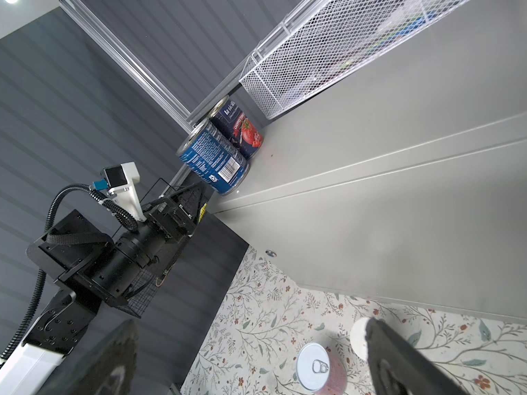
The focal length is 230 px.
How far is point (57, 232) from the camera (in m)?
0.29
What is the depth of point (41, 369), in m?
0.29
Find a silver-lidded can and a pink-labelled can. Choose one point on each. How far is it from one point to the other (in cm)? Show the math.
Silver-lidded can: at (207, 152), depth ≈ 39.2 cm
Pink-labelled can: at (319, 368), depth ≈ 42.5 cm
Gap in the image plane ≈ 41.6 cm
Depth gap = 42.5 − 39.2 = 3.3 cm
Total distance = √(gap in the image plane² + depth gap²) = √(41.6² + 3.3²) = 41.7 cm
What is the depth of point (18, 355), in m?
0.28
